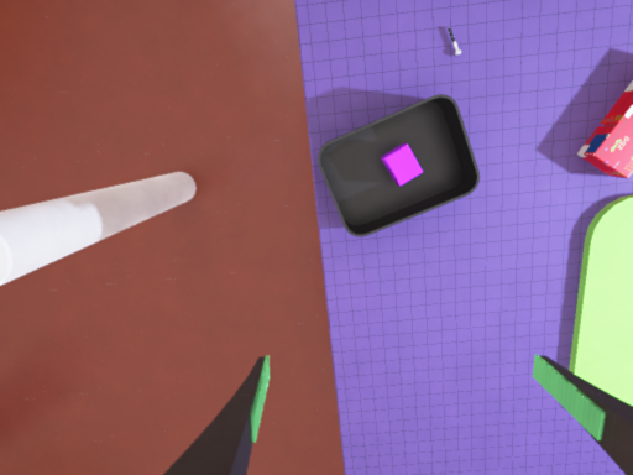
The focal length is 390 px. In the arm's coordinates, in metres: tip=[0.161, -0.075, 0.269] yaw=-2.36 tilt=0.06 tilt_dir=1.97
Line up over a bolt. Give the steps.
Bolt: pixel (454, 42)
Spot straight below the gripper: (349, 214)
Gap right in the image ~ 0.109 m
Gap up in the image ~ 0.191 m
Image right, in the arm's axes = (cos(yaw), sin(yaw)) = (cos(-2.36), sin(-2.36)) = (-0.710, -0.704)
Image up, in the arm's axes = (-sin(yaw), cos(yaw)) = (0.704, -0.710)
Move = gap right * image right + gap up * image up = 0.109 * (-0.710, -0.704) + 0.191 * (0.704, -0.710) = (0.057, -0.212) m
Target = tip + move = (0.161, -0.075) + (0.057, -0.212) = (0.218, -0.287) m
Length of the move = sqrt(0.057**2 + (-0.212)**2) = 0.220 m
Already lined up (within 0.02 m)? 0.220 >= 0.02, so no
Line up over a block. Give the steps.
Block: pixel (401, 163)
Spot straight below the gripper: (349, 214)
Gap right in the image ~ 0.053 m
Gap up in the image ~ 0.063 m
Image right, in the arm's axes = (cos(yaw), sin(yaw)) = (cos(-2.36), sin(-2.36)) = (-0.710, -0.704)
Image up, in the arm's axes = (-sin(yaw), cos(yaw)) = (0.704, -0.710)
Move = gap right * image right + gap up * image up = 0.053 * (-0.710, -0.704) + 0.063 * (0.704, -0.710) = (0.007, -0.082) m
Target = tip + move = (0.161, -0.075) + (0.007, -0.082) = (0.168, -0.157) m
Length of the move = sqrt(0.007**2 + (-0.082)**2) = 0.082 m
Already lined up (within 0.02 m)? 0.082 >= 0.02, so no
